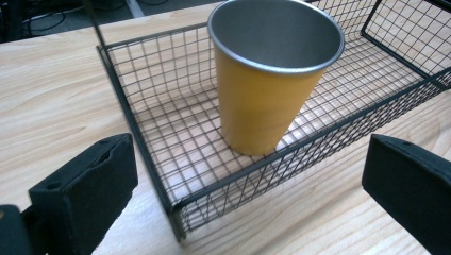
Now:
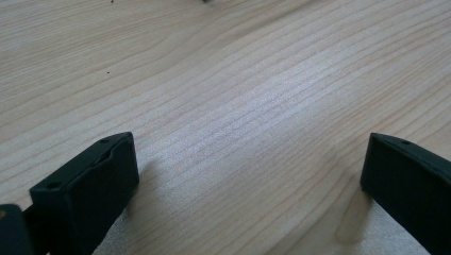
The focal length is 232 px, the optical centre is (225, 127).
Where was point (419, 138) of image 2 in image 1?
out of view
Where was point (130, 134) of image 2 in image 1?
on the gripper
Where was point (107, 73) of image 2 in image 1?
out of view
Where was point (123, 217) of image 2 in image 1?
out of view
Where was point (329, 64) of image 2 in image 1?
out of view
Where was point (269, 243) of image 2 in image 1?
out of view
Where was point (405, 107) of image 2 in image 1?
out of view
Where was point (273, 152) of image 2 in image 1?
out of view
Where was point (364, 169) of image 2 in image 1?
on the gripper
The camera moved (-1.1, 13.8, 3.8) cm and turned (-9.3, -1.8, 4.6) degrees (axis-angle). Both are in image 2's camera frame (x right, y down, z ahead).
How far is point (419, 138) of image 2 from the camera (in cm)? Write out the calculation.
In image 1: out of view, so can't triangulate
Depth by eye ≈ 10.6 cm
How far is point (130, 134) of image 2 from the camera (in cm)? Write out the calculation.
In image 1: it moves with the camera, so can't triangulate
Depth by eye ≈ 8.2 cm
